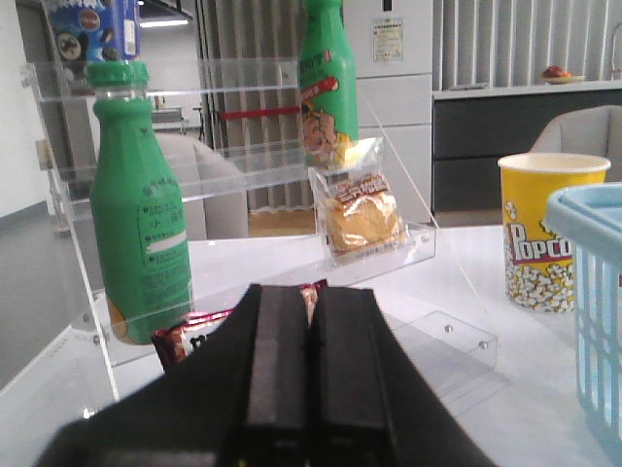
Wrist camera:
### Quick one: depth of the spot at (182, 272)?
37.5 cm.

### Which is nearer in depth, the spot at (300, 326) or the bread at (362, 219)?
The spot at (300, 326).

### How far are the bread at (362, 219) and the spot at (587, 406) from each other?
24.7 cm.

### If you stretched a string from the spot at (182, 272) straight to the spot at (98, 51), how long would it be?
21.0 cm.

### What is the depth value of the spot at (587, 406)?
38.8 cm.

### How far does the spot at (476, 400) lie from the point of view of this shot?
43.7 cm.

